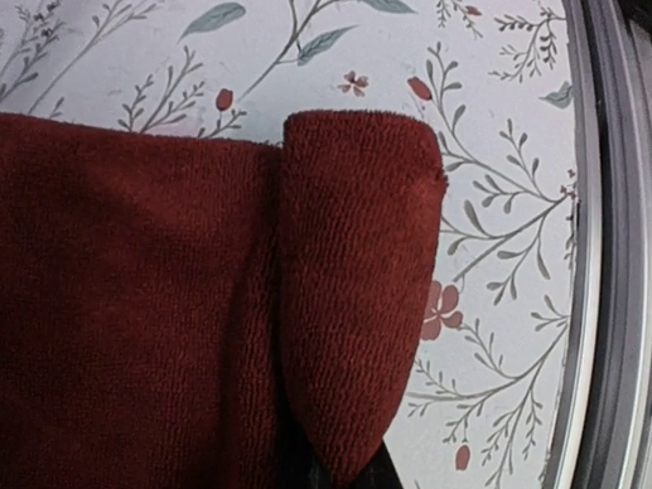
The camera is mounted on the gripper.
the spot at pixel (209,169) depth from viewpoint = 11 cm
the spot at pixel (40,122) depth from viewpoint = 9 cm
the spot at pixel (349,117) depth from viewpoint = 9 cm
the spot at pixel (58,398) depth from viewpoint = 9 cm
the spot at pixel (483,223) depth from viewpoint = 14 cm
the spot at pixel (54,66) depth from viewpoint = 12 cm
